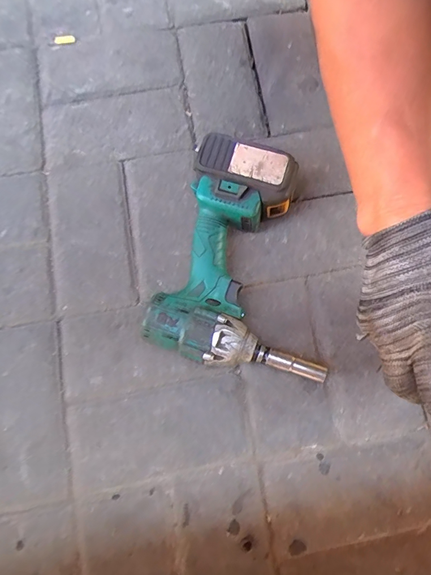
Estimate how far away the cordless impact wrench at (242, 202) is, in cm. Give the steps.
Edge pixels: (231, 136), (231, 365)
Actual size parallel to the image plane: about 26.1 cm
Size in the image = 365 - 136 = 229 px
Focal length: about 390 px
Distance from the camera = focal length * actual size / size in the image = 390 * 26.1 / 229 = 44.4 cm
